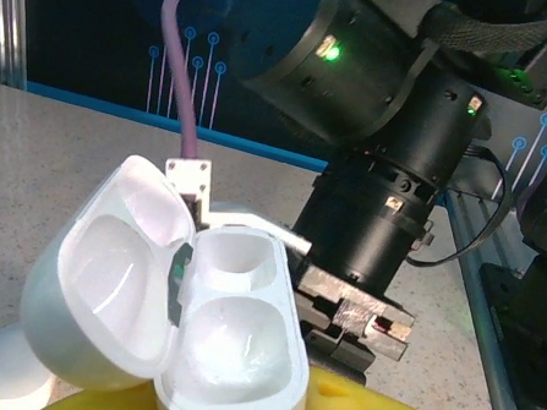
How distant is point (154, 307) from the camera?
67 millimetres

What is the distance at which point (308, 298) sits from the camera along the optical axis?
21.0 cm

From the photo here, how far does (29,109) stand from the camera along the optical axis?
654mm

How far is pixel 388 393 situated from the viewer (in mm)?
328

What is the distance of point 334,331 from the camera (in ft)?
0.731

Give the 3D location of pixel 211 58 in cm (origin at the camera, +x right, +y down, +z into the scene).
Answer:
(-9.4, -21.9, 71.2)

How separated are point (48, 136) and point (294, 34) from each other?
49.9cm

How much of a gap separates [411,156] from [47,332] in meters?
0.195

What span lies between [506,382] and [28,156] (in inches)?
20.26

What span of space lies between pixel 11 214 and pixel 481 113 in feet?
1.263

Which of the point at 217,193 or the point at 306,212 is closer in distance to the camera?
the point at 306,212

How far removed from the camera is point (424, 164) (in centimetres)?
22.3

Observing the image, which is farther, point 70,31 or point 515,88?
point 70,31

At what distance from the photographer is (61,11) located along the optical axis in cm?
73.2

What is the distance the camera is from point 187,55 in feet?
2.358

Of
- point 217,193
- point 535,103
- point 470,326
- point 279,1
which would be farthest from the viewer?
point 217,193

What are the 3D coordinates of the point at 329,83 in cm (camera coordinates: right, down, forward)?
(2.1, -4.6, 18.6)

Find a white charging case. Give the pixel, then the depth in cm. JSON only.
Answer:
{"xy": [234, 356], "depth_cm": 6.8}
